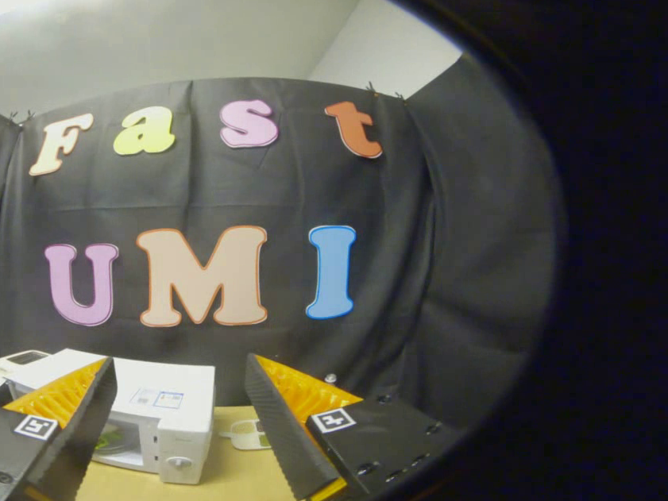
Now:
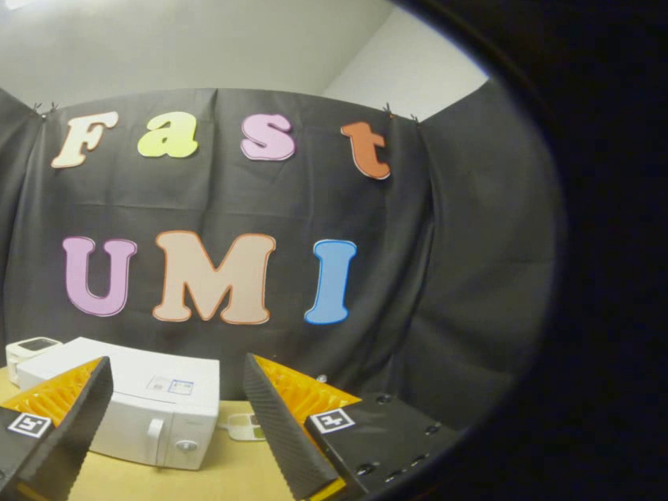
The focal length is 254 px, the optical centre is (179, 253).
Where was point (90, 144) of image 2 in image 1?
[66, 148]
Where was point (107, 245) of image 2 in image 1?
[89, 251]
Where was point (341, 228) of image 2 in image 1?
[336, 212]
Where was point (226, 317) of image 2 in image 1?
[220, 318]
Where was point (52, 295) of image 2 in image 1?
[39, 307]
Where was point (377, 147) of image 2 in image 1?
[365, 125]
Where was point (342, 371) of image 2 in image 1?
[353, 367]
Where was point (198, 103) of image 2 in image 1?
[173, 96]
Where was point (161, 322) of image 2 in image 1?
[150, 329]
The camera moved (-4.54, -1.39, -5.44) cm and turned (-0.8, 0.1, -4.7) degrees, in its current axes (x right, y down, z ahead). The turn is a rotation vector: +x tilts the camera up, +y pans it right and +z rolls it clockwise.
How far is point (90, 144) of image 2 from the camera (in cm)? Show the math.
In image 1: (66, 148)
Lens distortion: too large to triangulate
Depth ≈ 89.6 cm
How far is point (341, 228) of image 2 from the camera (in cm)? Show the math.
In image 1: (336, 212)
Lens distortion: too large to triangulate
Depth ≈ 70.3 cm
